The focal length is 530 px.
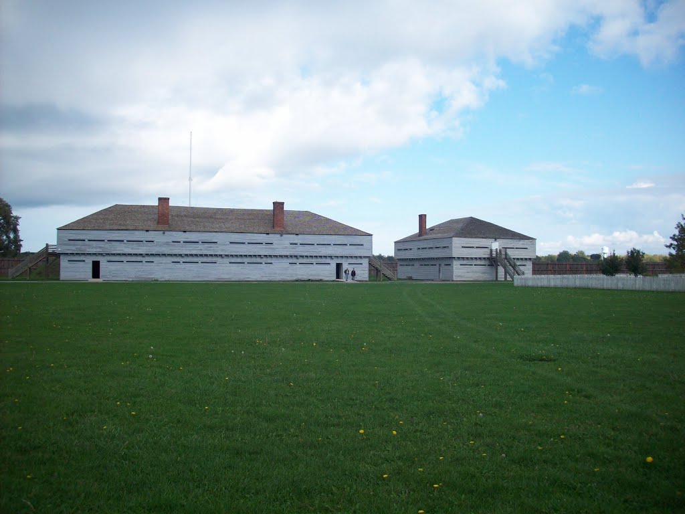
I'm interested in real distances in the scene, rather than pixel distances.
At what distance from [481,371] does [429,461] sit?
14.9 ft

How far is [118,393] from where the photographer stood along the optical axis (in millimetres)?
8078

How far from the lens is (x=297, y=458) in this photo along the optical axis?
5.72 metres

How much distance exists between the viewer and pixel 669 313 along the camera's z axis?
19.5 m

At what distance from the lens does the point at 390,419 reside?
700 centimetres

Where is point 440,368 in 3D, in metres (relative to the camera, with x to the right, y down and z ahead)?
(1.87, 2.13, 10.10)

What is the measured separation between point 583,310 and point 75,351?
60.6ft

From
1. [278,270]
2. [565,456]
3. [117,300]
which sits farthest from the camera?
[278,270]

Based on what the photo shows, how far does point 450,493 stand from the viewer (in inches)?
196

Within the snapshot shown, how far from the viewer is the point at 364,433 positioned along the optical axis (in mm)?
6449

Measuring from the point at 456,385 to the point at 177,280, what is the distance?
51285mm

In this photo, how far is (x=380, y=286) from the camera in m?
44.3

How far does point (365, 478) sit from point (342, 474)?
0.24 m

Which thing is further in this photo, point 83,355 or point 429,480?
point 83,355

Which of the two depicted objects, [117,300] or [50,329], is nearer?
[50,329]

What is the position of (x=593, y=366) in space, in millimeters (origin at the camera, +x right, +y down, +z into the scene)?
(4882, 2126, 10281)

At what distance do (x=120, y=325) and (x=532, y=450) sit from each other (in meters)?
13.0

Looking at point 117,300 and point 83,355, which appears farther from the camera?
point 117,300

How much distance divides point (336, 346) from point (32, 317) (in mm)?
10793

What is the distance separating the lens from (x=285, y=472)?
210 inches

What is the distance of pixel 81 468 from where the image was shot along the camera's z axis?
5402 mm

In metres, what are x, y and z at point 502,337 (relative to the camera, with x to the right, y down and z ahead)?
(4.23, 2.13, 13.97)

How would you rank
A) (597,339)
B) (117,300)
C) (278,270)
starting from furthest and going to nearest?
(278,270) → (117,300) → (597,339)
